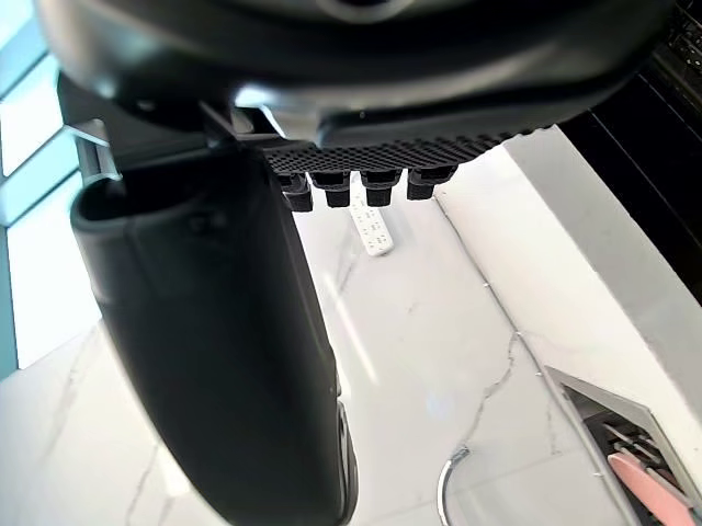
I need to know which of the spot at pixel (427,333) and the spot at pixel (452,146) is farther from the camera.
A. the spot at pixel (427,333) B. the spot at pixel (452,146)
A.
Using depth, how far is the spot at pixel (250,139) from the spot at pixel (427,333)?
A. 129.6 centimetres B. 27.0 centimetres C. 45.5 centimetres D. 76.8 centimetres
D.
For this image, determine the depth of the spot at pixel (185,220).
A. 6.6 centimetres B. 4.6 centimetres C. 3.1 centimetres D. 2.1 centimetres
B.
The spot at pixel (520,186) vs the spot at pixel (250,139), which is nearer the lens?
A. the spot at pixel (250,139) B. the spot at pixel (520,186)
A.
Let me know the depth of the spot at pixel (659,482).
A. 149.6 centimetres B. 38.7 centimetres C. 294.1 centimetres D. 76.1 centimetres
B.
